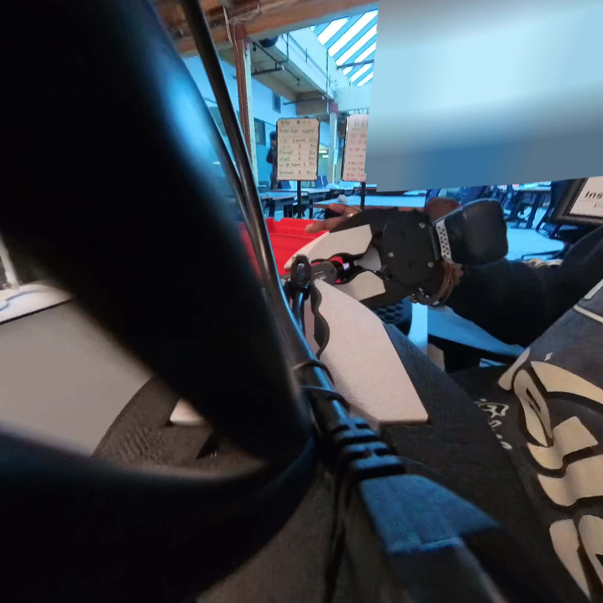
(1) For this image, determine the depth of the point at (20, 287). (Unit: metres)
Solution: 0.490
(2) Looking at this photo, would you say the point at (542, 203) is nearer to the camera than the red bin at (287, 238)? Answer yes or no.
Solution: no
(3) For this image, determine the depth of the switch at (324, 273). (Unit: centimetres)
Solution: 22.7
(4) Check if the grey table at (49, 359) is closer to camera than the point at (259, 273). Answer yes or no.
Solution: no
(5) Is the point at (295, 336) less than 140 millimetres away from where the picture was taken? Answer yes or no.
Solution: yes
